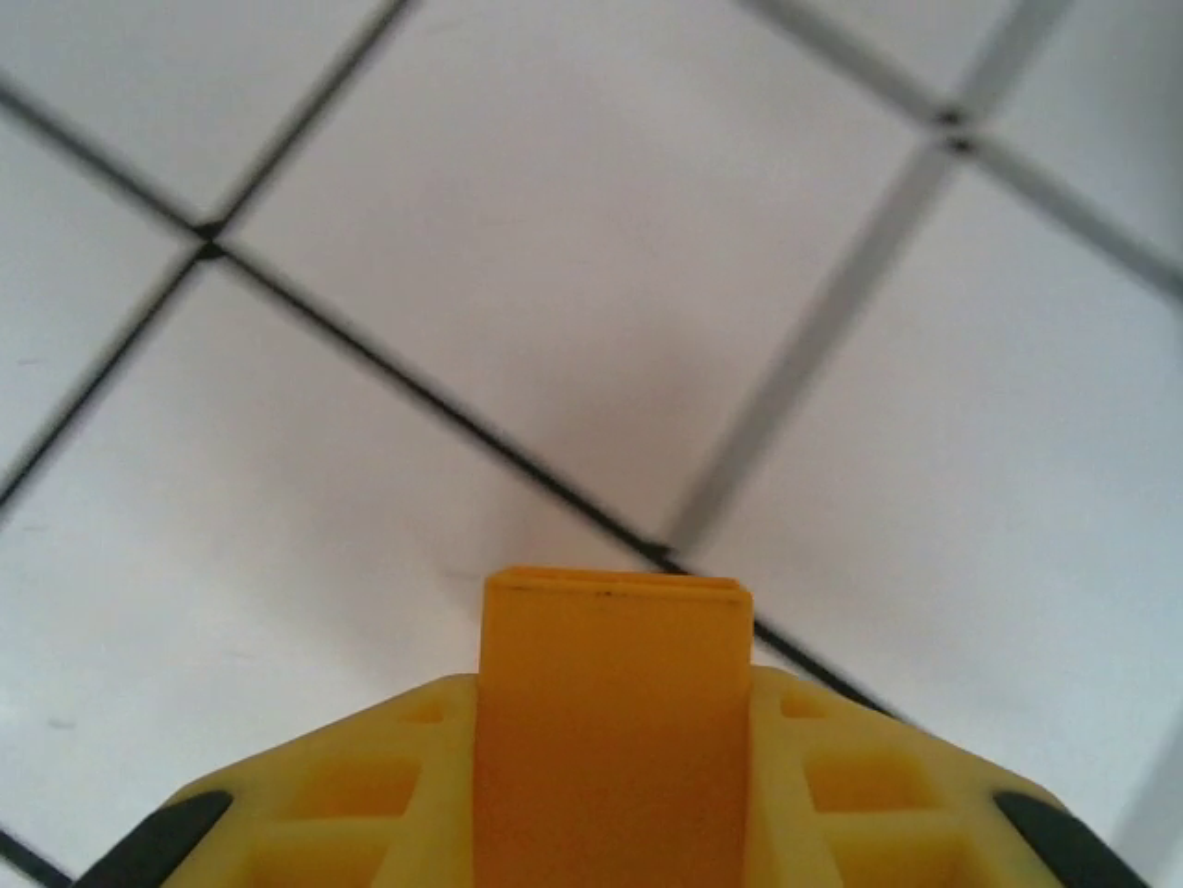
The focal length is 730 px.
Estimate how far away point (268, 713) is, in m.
0.123
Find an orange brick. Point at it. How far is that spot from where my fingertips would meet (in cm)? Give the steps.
Where the fingertips would meet: pixel (599, 714), depth ≈ 9.4 cm
Orange brick: pixel (616, 722), depth ≈ 7.6 cm
Ahead = object depth − fingertip depth = 7.6 − 9.4 = -1.8 cm
Right of the fingertips ≈ 0.2 cm
Down from the fingertips ≈ -0.6 cm
Distance = √(ahead² + right² + down²) = √((-1.8)² + 0.2² + (-0.6)²) = 1.9 cm
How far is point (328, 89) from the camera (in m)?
0.133
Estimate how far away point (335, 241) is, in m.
0.130
